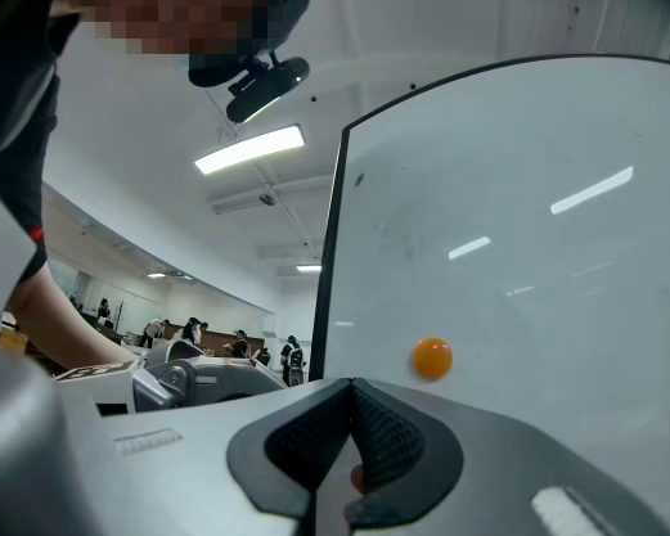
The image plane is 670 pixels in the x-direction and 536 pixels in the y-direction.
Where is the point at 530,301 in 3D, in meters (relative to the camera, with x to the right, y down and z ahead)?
(0.148, 0.022, 0.105)

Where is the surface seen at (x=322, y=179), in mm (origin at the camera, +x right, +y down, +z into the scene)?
(-185, -1215, 2565)

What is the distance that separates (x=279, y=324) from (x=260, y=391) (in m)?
5.04

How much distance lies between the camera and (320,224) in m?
3.52

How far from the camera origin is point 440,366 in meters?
0.13

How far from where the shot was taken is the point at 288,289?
5.04 meters

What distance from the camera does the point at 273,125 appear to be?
6.905ft

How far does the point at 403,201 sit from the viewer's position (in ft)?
0.73

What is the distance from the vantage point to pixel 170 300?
5773mm

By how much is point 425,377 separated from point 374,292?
97 millimetres

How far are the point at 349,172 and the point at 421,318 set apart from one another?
10.54 inches

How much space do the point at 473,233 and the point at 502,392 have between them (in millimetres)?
138

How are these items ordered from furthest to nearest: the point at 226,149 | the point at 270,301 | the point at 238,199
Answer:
the point at 270,301 > the point at 238,199 > the point at 226,149

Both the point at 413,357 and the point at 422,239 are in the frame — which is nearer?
the point at 413,357

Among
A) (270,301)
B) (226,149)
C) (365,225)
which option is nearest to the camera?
(365,225)

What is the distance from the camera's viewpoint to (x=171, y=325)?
5351mm

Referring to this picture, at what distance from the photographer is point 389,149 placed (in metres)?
0.28

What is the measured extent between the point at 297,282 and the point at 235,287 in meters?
1.62

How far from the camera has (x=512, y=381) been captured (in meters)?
0.09

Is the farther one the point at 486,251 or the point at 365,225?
the point at 365,225

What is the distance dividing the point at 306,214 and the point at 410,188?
10.614 ft

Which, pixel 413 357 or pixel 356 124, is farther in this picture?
pixel 356 124

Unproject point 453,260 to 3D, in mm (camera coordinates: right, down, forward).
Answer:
(108, -9, 159)
